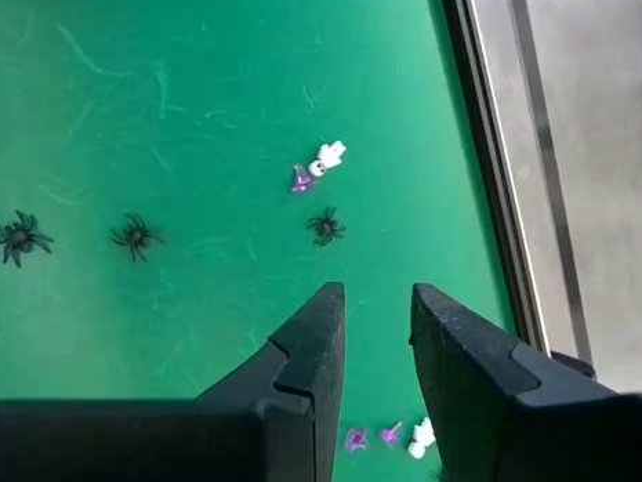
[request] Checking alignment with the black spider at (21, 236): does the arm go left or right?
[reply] Left.
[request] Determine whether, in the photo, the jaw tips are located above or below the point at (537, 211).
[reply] Below.
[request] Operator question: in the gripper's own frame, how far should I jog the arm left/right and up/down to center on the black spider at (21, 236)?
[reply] Left by 21.7 centimeters, down by 4.7 centimeters.
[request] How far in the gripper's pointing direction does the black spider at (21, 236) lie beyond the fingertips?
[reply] Approximately 16.7 centimeters.
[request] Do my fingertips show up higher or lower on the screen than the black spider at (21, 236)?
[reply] Lower.
